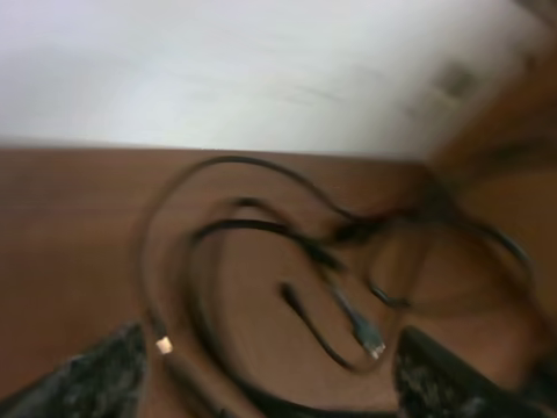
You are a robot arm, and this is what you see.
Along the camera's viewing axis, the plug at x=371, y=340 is fifty-one centimetres out.
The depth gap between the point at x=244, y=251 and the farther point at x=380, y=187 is twenty-seven centimetres.
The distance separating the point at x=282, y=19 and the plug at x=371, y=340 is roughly forty-three centimetres.
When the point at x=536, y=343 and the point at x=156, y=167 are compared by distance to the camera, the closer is the point at x=156, y=167.
